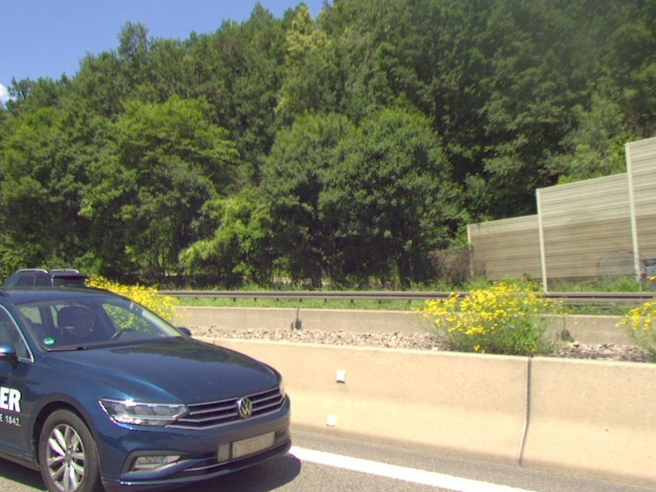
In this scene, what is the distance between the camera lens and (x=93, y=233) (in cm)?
4364

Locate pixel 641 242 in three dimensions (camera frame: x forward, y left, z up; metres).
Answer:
(25.85, -10.90, 0.10)

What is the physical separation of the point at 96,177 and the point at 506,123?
82.4ft

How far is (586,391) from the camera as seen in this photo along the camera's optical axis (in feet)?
17.8

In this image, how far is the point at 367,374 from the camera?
6458mm

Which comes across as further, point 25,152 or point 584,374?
point 25,152

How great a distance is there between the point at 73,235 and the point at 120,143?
9.28m

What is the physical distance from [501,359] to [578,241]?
23.6m

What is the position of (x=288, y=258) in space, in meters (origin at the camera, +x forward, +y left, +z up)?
(34.01, 2.01, -0.63)

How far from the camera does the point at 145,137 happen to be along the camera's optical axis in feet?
152

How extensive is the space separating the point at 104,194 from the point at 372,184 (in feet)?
63.2

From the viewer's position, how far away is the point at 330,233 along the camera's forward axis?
114 ft

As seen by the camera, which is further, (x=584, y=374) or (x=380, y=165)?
(x=380, y=165)

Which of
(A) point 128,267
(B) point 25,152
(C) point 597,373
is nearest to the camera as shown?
(C) point 597,373

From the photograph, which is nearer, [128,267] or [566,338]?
[566,338]

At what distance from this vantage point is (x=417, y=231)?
30.4 metres

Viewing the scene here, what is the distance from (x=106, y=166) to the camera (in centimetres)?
4254

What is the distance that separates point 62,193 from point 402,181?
23.8 metres

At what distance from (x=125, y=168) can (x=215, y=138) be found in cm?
615

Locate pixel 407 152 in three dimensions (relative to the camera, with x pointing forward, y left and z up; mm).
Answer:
(30351, -3319, 3844)

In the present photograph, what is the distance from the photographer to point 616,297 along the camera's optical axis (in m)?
22.5

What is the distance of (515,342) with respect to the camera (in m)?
6.81

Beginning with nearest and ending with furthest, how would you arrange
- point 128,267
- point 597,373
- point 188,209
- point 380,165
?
1. point 597,373
2. point 380,165
3. point 188,209
4. point 128,267
